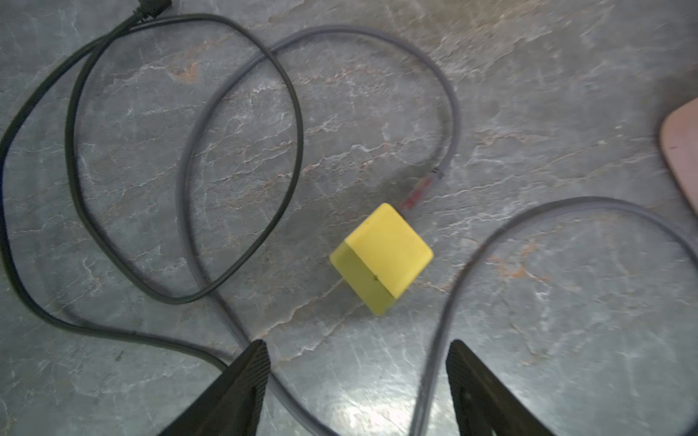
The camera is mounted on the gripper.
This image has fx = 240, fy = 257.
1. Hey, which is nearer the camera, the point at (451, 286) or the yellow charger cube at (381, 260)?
yellow charger cube at (381, 260)
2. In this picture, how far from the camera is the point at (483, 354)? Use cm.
14.8
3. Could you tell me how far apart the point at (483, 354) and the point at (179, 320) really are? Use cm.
18.7
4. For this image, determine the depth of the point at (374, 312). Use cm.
12.7
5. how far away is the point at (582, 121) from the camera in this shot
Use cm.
16.4
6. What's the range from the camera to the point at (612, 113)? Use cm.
16.4
